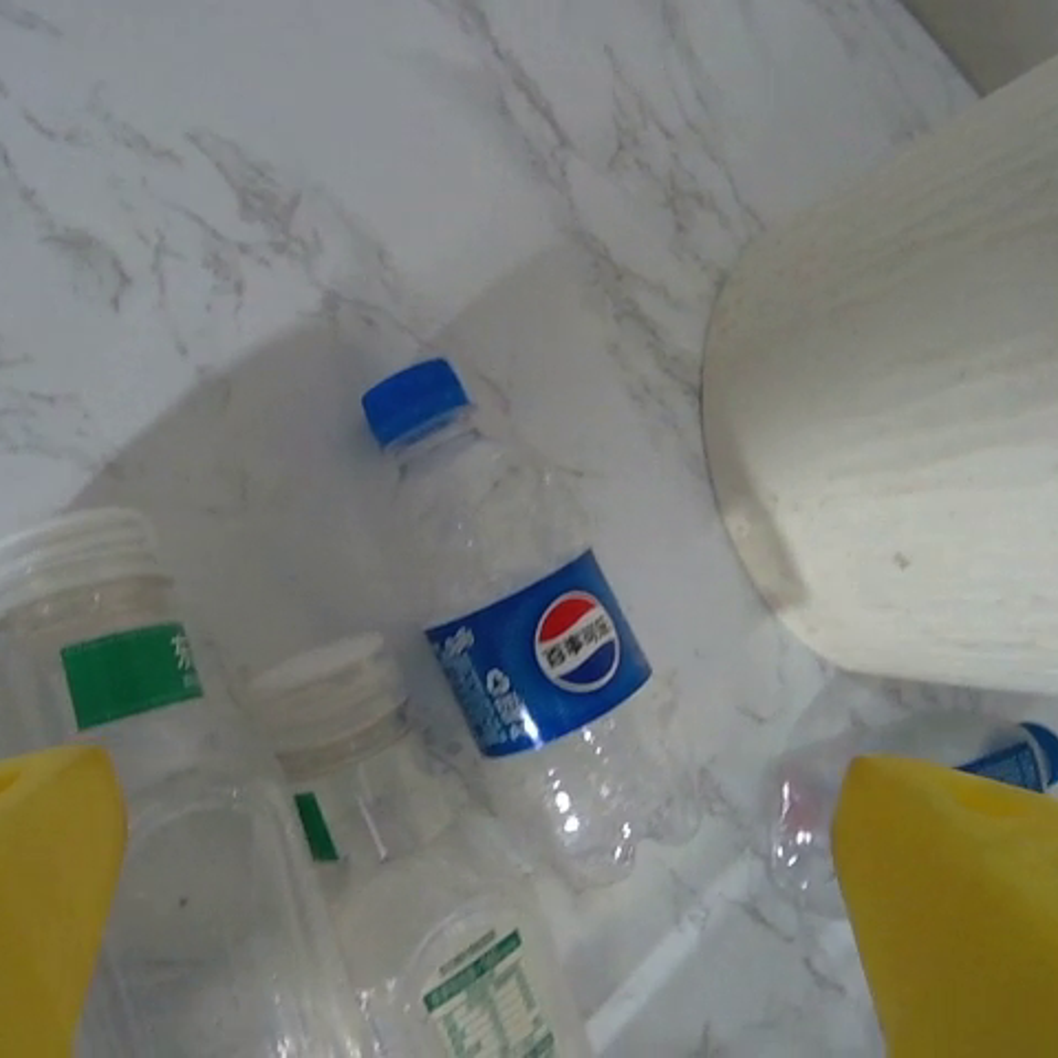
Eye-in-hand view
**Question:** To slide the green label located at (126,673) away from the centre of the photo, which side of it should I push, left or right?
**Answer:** Right

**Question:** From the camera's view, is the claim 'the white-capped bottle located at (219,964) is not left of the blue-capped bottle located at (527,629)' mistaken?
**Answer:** Yes

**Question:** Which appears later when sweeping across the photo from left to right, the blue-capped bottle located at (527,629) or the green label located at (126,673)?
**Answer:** The blue-capped bottle

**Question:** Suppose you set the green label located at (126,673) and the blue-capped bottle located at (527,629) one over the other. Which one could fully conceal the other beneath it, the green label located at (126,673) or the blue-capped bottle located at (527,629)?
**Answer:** The blue-capped bottle

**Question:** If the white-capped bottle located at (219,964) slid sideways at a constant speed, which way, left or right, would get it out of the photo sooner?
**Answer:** Left

